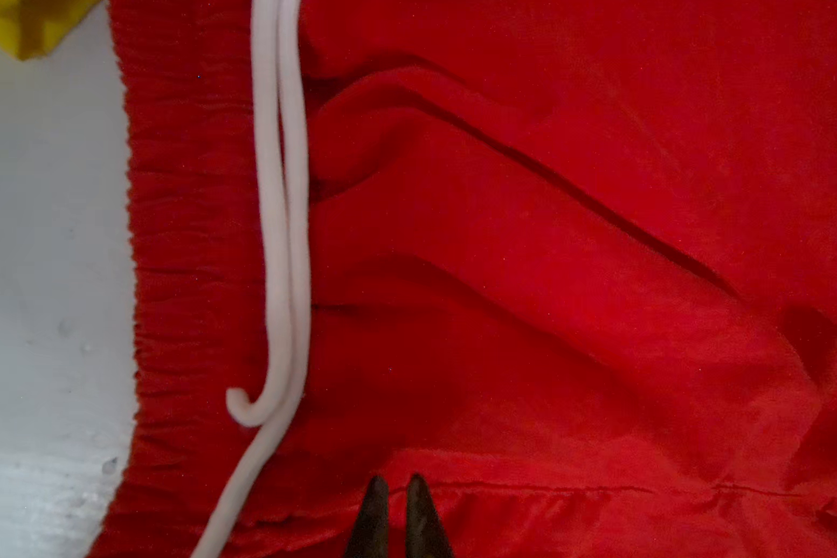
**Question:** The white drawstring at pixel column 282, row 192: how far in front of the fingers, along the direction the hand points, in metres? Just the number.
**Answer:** 0.036

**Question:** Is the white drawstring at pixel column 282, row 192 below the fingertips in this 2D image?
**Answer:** no

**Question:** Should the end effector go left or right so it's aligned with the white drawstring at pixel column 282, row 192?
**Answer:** left

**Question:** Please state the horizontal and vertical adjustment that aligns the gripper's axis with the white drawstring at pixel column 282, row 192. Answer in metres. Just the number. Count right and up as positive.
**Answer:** -0.028, 0.065

